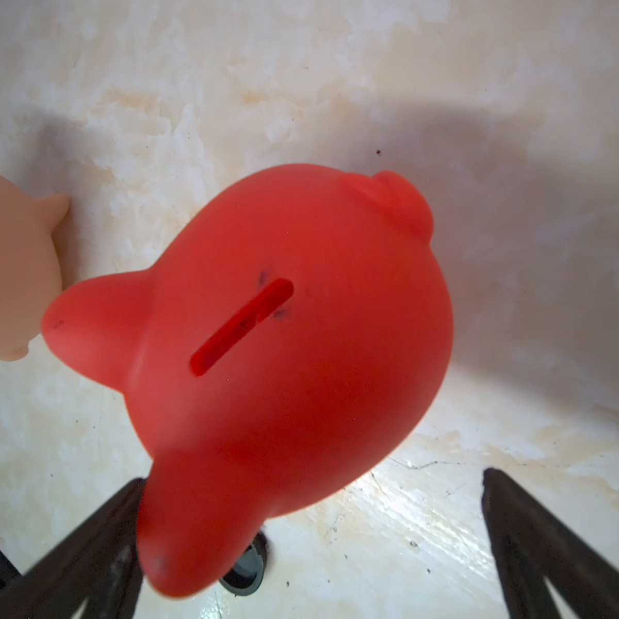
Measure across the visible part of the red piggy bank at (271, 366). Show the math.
Physical size ~ 7.9 cm
Edge pixels: (184, 228), (346, 484)
Apparent size = sqrt((346 - 184)**2 + (484 - 228)**2) = 303 px
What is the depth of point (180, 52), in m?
0.220
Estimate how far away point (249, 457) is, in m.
0.082
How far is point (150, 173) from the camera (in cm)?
22.7
